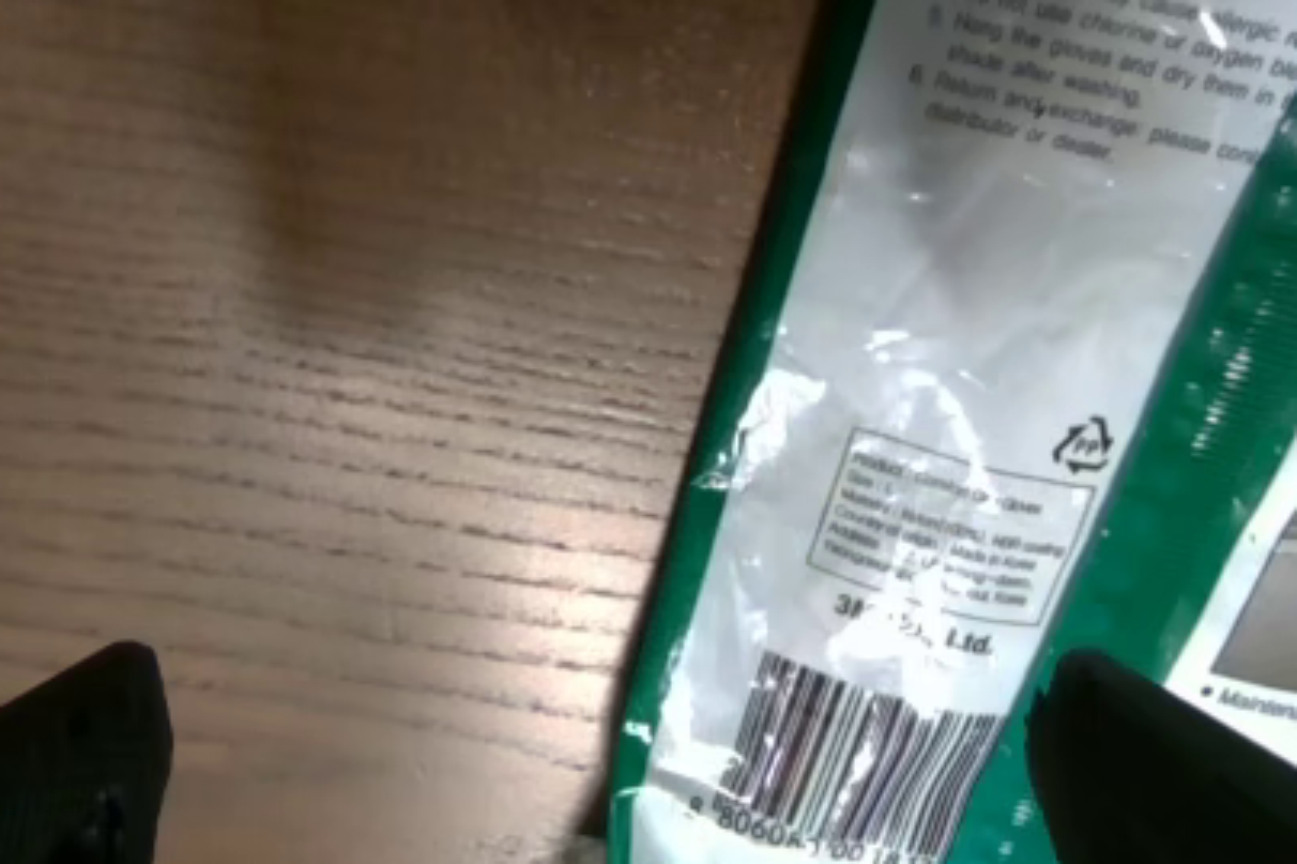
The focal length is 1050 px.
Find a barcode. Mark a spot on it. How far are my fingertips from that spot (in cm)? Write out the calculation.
Where the fingertips would meet: at (584, 705), depth: about 9.5 cm
Barcode: at (855, 769), depth: about 15.8 cm
Forward = object depth - fingertip depth = 15.8 - 9.5 = 6.3 cm
Right of the fingertips: about 4.1 cm
Down from the fingertips: about 3.2 cm
Distance = sqrt(forward^2 + right^2 + down^2) = sqrt(6.3^2 + 4.1^2 + 3.2^2) = 8.2 cm
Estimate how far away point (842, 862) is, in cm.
16.4
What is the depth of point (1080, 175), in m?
0.126
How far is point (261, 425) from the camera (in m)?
0.148
